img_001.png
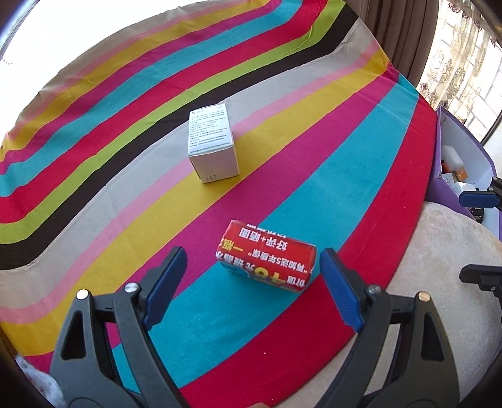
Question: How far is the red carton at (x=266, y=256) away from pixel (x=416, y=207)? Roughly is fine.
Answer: 181 mm

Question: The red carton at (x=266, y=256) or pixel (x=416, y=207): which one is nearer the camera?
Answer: the red carton at (x=266, y=256)

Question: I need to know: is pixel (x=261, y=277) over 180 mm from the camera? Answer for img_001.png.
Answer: no

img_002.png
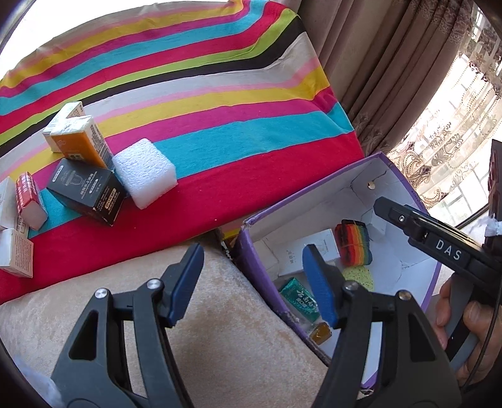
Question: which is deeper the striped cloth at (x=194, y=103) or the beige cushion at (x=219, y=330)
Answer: the striped cloth

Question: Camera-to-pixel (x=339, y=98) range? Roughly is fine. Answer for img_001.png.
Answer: 250 mm

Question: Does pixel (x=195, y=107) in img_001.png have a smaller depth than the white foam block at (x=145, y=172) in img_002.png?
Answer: no

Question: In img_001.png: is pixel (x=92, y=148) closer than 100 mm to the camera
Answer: no

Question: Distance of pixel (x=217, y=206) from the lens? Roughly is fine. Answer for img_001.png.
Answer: 172 mm

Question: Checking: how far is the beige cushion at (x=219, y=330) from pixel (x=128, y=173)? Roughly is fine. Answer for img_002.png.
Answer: 148 mm

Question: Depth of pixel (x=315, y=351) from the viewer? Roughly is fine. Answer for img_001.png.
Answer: 106 mm

